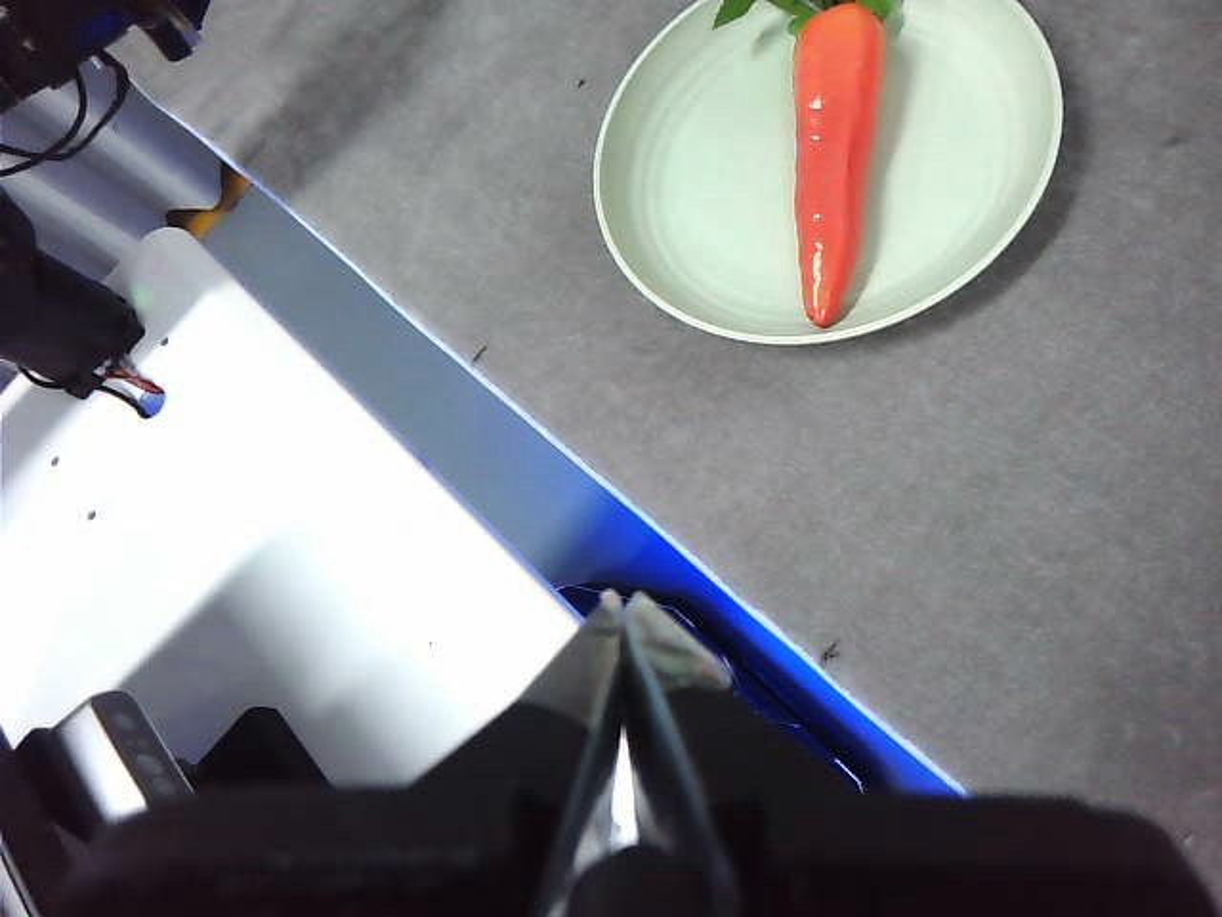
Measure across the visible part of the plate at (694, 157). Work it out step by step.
Actual size ~ 19.8 cm
Edges: (594, 171), (1051, 171)
Apparent size = 1051 - 594 = 457 px
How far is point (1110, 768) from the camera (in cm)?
29.4
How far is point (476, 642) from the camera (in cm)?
37.7
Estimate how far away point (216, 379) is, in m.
0.471
